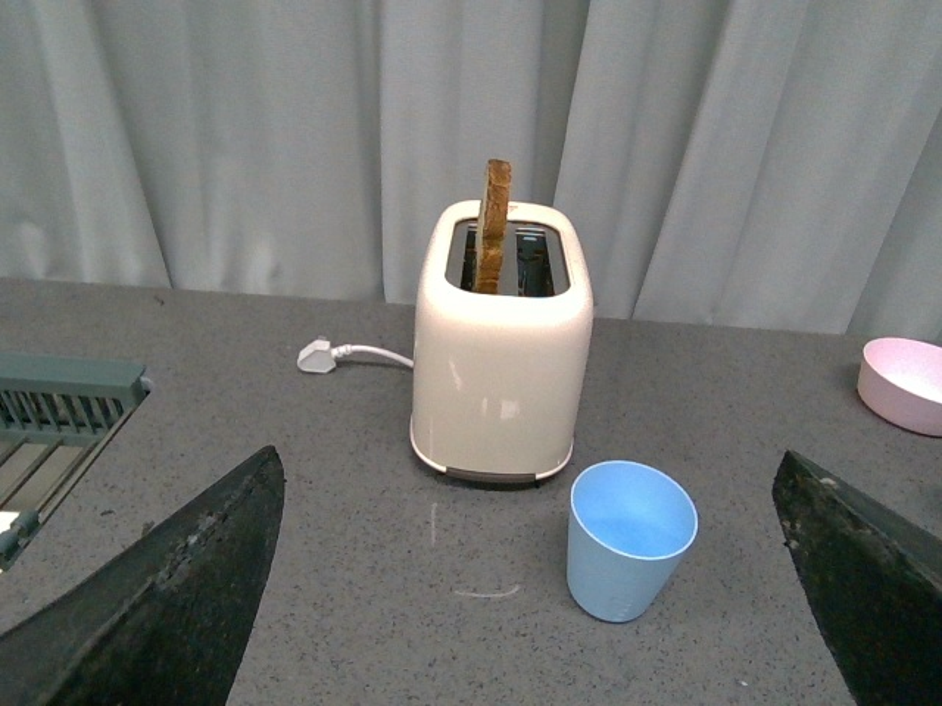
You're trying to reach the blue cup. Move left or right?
Right.

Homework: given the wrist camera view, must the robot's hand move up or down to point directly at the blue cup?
Down.

